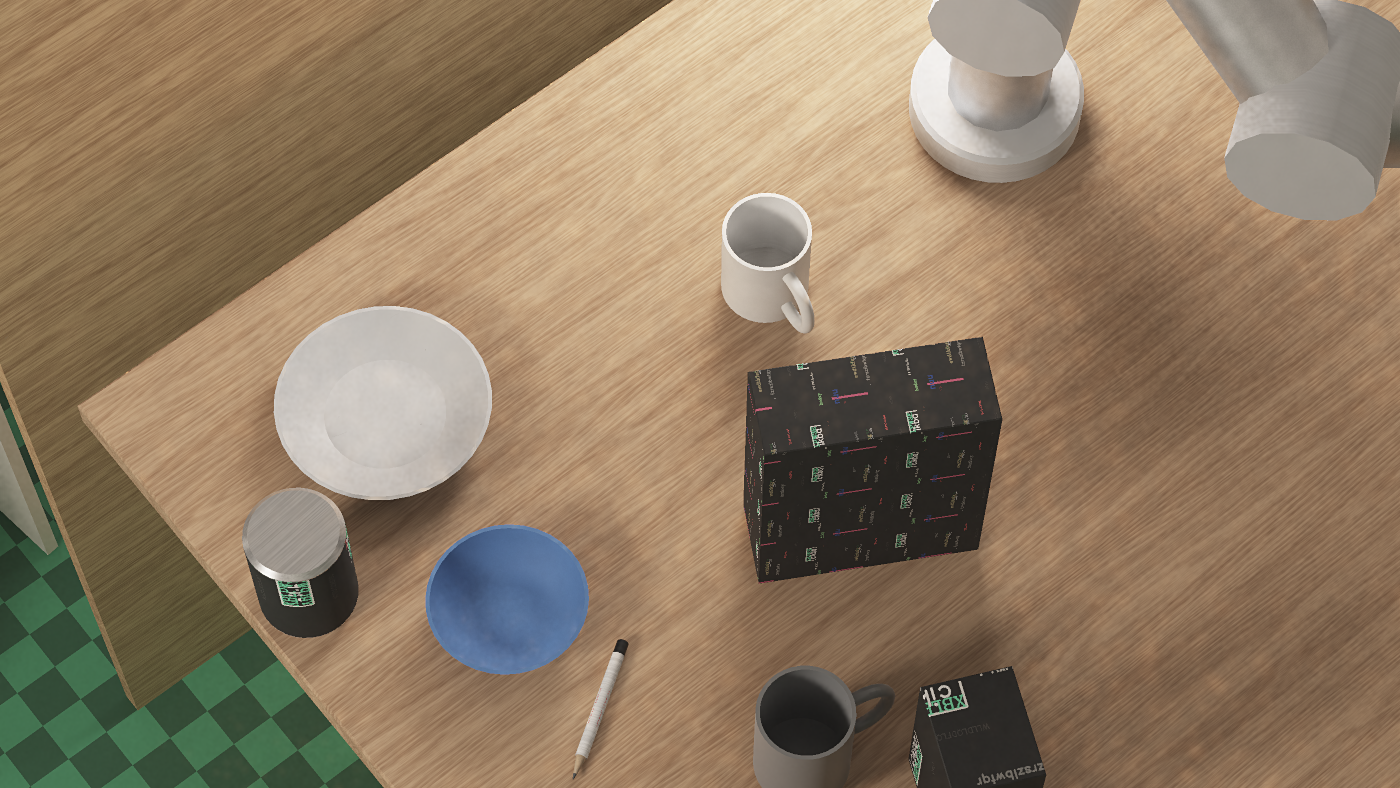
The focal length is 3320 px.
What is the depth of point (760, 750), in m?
2.338
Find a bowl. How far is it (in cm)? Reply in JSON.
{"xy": [507, 599], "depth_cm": 245.6}
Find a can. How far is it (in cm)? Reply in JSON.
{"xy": [301, 562], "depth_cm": 235.3}
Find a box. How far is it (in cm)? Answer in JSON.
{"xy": [869, 458], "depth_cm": 230.7}
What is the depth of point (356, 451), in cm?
251.2
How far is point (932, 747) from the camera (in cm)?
228.4
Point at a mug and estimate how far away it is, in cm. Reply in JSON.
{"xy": [810, 727], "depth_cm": 241.1}
